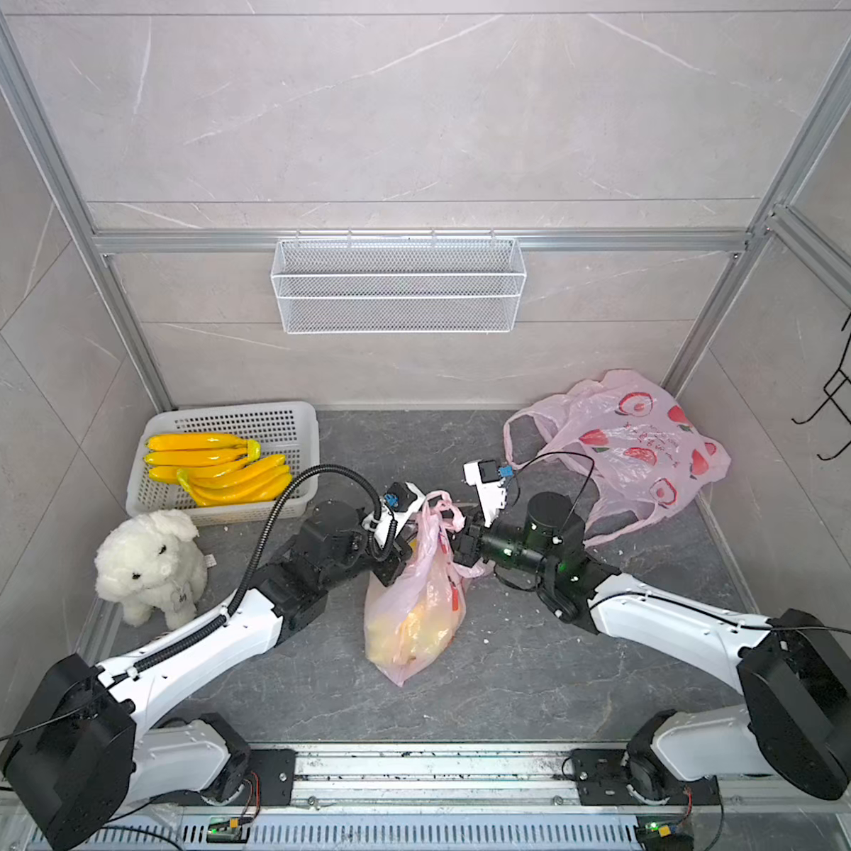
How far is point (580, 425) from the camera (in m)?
1.096
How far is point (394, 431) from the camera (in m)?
1.183
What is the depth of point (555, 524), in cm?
62.3
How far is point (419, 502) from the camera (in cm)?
68.1
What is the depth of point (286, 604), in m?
0.578
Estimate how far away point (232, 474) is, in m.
1.063
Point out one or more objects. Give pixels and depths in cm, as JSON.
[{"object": "pink strawberry plastic bag", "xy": [640, 452], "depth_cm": 104.1}, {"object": "orange yellow banana bunch", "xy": [214, 470], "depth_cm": 106.9}]
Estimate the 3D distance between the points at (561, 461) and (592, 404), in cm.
13.8
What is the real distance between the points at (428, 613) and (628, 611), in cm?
29.8
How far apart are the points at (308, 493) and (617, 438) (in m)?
0.643
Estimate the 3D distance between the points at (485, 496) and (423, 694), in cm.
35.6
